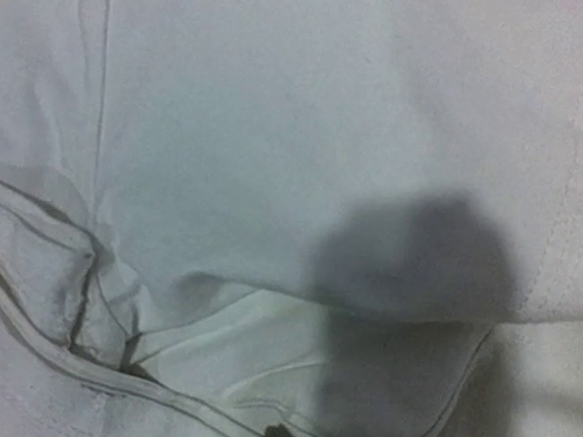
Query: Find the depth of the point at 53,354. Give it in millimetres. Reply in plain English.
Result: In camera coordinates, the point at 53,354 has a depth of 93 millimetres.
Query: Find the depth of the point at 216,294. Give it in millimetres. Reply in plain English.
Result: In camera coordinates, the point at 216,294 has a depth of 102 millimetres.
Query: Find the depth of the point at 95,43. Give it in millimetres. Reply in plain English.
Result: In camera coordinates, the point at 95,43 has a depth of 107 millimetres.
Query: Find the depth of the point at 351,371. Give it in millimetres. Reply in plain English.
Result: In camera coordinates, the point at 351,371 has a depth of 95 millimetres.
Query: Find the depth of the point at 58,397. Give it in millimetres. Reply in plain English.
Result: In camera coordinates, the point at 58,397 has a depth of 96 millimetres.
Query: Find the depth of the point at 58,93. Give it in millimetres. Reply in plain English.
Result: In camera coordinates, the point at 58,93 has a depth of 109 millimetres.
